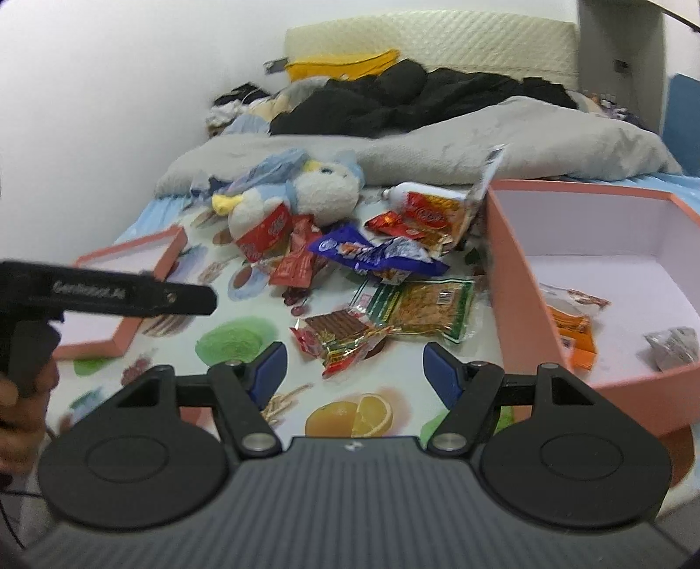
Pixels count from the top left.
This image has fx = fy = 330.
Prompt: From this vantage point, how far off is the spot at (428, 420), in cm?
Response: I'd say 26.2 centimeters.

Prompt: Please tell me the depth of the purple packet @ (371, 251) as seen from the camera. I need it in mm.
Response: About 412 millimeters from the camera.

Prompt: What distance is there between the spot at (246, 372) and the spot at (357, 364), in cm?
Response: The distance is about 24.5 centimeters.

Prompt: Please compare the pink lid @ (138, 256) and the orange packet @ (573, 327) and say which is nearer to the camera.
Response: That would be the orange packet.

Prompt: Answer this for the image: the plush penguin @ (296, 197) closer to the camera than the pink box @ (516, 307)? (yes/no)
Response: No.

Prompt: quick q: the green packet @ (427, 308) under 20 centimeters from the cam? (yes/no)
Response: No.

